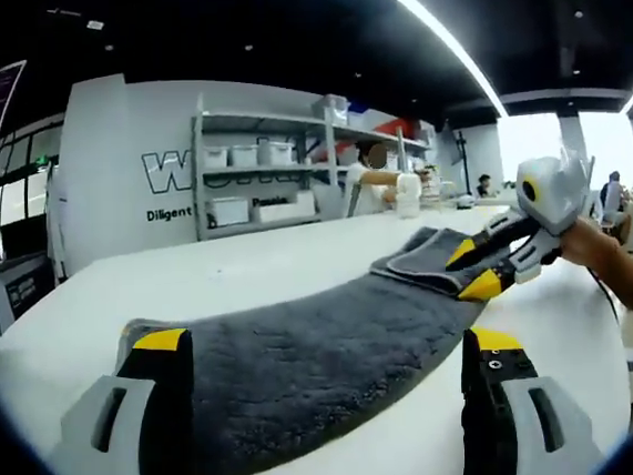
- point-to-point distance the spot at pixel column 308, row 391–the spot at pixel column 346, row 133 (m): 3.29
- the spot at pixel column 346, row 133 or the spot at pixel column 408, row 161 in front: spot at pixel column 346, row 133
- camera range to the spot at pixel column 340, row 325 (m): 0.20
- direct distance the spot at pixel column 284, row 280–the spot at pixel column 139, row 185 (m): 2.52
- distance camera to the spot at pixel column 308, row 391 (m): 0.12
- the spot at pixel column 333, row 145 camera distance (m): 2.61
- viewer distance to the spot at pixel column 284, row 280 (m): 0.36
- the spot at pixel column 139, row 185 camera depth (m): 1.95
